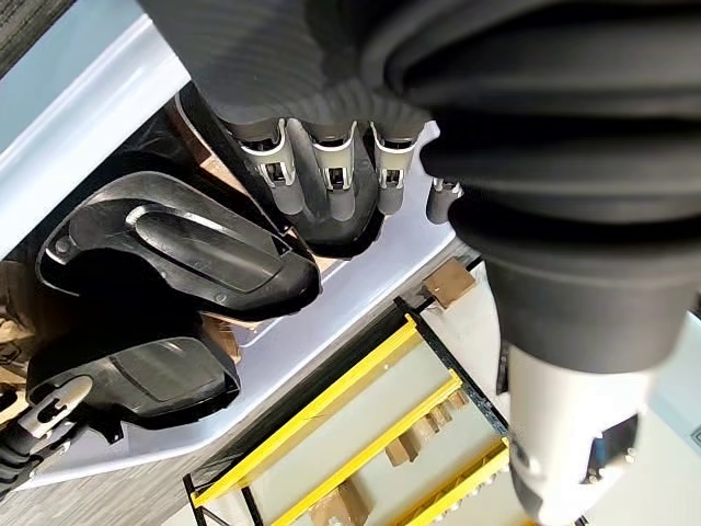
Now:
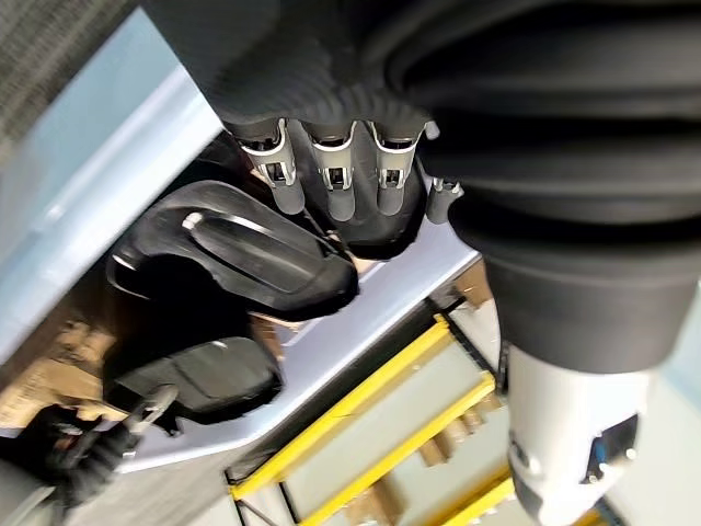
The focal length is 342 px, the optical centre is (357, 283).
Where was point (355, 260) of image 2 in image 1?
[316, 258]
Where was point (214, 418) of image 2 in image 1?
[162, 422]
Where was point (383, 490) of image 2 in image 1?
[349, 491]
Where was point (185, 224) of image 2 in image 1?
[128, 218]
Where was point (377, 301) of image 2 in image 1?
[341, 301]
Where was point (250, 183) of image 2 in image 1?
[198, 176]
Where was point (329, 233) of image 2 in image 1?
[285, 230]
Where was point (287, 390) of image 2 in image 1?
[246, 393]
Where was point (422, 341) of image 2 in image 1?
[392, 340]
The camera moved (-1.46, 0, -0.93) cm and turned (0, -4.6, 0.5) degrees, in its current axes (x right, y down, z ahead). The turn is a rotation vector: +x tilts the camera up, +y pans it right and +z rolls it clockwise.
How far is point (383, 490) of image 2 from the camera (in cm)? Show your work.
In image 1: (349, 491)
Lens distortion: small
With the camera's turn undone = (349, 491) rotated by (0, 4.6, -0.5) degrees = (378, 491)
Disparity in x = 378 - 383 = -5 px, too small to triangulate
Depth ≈ 135.7 cm
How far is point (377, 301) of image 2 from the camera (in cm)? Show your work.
In image 1: (341, 301)
Lens distortion: small
With the camera's turn undone = (341, 301) rotated by (0, 4.6, -0.5) degrees = (369, 301)
Disparity in x = 369 - 377 = -8 px, too small to triangulate
Depth ≈ 53.1 cm
